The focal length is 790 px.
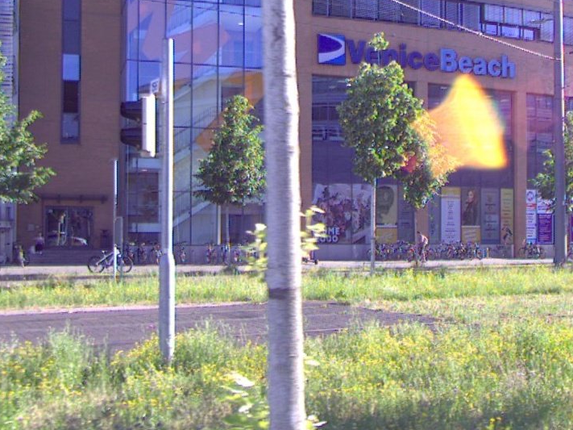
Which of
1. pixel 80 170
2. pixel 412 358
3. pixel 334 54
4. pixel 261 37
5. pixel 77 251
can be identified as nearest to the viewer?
pixel 261 37

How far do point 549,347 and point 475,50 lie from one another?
43899mm

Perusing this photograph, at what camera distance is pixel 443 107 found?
5387 cm

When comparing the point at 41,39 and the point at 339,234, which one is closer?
the point at 41,39

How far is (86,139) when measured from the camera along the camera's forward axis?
139 feet

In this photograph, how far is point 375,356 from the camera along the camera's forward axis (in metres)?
7.97

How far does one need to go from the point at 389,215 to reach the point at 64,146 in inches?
761

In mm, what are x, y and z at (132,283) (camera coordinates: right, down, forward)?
(-3409, 1457, 17575)

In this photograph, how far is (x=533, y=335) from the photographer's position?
352 inches

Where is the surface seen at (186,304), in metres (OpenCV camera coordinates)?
(-1.98, 1.70, 15.78)

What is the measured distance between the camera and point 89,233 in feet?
140

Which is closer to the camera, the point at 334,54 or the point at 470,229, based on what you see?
the point at 334,54

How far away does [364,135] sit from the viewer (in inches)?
861

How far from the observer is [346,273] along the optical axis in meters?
22.2

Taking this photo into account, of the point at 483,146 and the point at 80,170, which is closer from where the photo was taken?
the point at 80,170

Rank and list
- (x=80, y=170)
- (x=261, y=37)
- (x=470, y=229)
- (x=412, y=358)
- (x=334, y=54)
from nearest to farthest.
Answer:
(x=261, y=37) < (x=412, y=358) < (x=80, y=170) < (x=334, y=54) < (x=470, y=229)

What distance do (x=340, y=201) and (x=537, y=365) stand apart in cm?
3933

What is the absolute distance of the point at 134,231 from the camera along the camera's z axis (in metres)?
39.7

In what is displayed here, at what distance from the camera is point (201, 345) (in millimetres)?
8545

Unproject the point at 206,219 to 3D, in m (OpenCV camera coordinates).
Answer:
(-4.29, 0.22, 42.48)

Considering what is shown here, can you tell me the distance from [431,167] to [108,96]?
17871mm

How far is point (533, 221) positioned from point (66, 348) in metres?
48.7

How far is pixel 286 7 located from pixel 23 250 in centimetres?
3842
